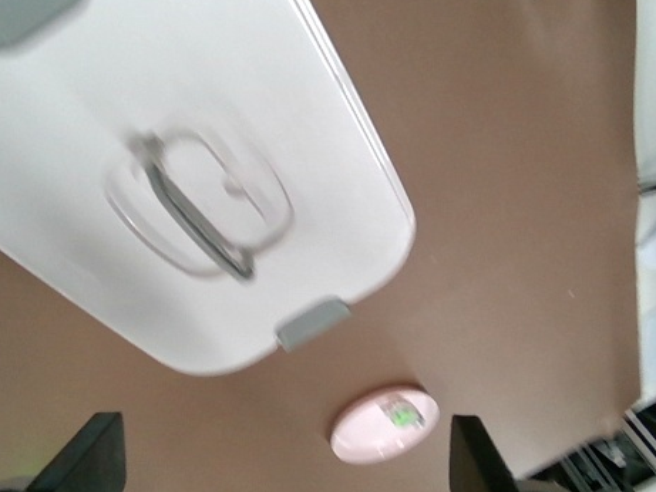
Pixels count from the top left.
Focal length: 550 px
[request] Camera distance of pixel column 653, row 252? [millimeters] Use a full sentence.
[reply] From the viewpoint of this photo, pixel column 653, row 252 is 861 mm away.
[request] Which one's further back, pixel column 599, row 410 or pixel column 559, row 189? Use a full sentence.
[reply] Seen from the camera, of pixel column 599, row 410 and pixel column 559, row 189 the further one is pixel column 599, row 410.
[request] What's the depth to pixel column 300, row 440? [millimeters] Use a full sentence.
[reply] In camera coordinates, pixel column 300, row 440 has a depth of 869 mm.
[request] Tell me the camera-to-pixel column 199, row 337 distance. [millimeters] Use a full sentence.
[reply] Pixel column 199, row 337 sits 430 mm from the camera.
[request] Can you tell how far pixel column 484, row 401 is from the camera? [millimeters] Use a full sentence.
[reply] Measured from the camera, pixel column 484, row 401 is 980 mm away.
